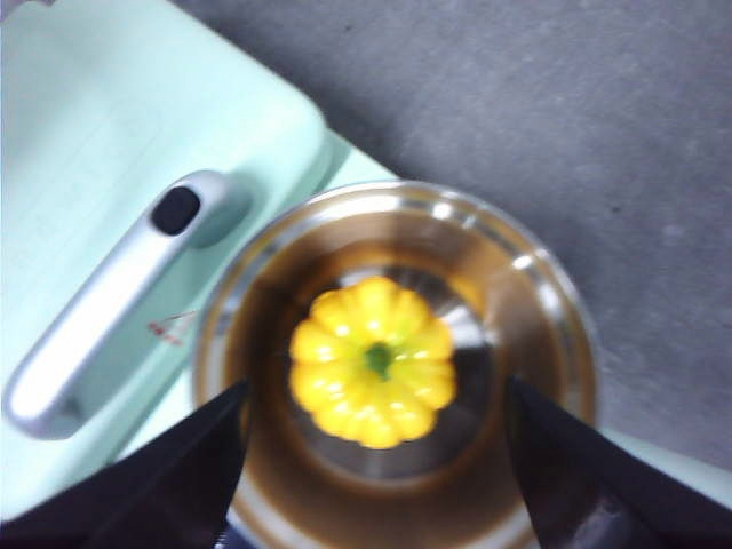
Compare the depth of point column 609, row 294 and the yellow pumpkin at column 372, row 361. Which is farther? Format: JSON -> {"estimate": "point column 609, row 294"}
Compare the depth of point column 548, row 309 and point column 227, row 445. Which is farther? Format: JSON -> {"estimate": "point column 548, row 309"}
Compare the depth of point column 530, row 278 and point column 571, row 495. Which is farther? Format: JSON -> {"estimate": "point column 530, row 278"}
Tell me the distance from the viewpoint to point column 609, row 146. (Unit: centimetres) Format: JSON -> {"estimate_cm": 36.0}
How far does the camera sit from point column 484, row 157? (Unit: centimetres) Format: JSON -> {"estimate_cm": 35.8}
How much is the distance from the yellow pumpkin at column 372, row 361 to point column 530, row 278? (Unit: centimetres) Format: JSON -> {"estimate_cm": 7.7}
